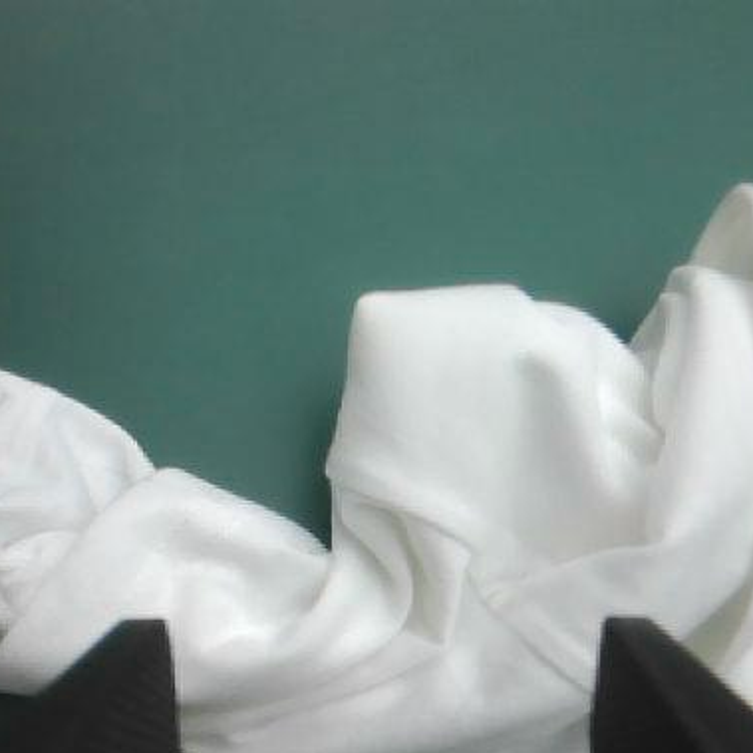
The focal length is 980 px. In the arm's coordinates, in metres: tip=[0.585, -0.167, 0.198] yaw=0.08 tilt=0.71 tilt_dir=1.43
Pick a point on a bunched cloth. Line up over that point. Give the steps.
Bunched cloth: pixel (451, 539)
Going straight down, the gripper lands at: (328, 712)
Gap right in the image ~ 0.024 m
Gap up in the image ~ 0.032 m
Image right, in the arm's axes = (cos(yaw), sin(yaw)) = (cos(0.08), sin(0.08)) = (0.997, 0.080)
Image up, in the arm's axes = (-sin(yaw), cos(yaw)) = (-0.080, 0.997)
Move = gap right * image right + gap up * image up = 0.024 * (0.997, 0.080) + 0.032 * (-0.080, 0.997) = (0.021, 0.034) m
Target = tip + move = (0.585, -0.167) + (0.021, 0.034) = (0.606, -0.133) m
Length of the move = sqrt(0.021**2 + 0.034**2) = 0.040 m
Lined up before the move (within 0.02 m)? 0.040 >= 0.02, so no
